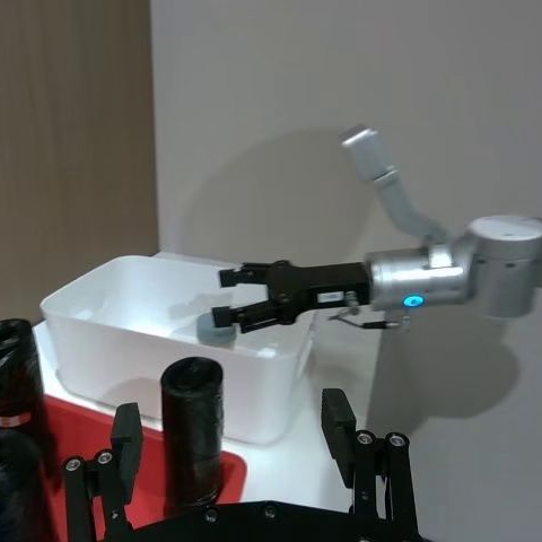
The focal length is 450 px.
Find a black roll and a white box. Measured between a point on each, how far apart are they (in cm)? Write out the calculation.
Black roll: pixel (192, 384), depth ≈ 29.3 cm
White box: pixel (94, 330), depth ≈ 46.6 cm
Gap across the image ≈ 11.1 cm
Depth gap = 46.6 − 29.3 = 17.3 cm
Straight-line distance = √(gap across the image² + depth gap²) = √(11.1² + 17.3²) = 20.6 cm
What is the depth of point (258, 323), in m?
0.400
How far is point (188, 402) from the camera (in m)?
0.282
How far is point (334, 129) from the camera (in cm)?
78.6
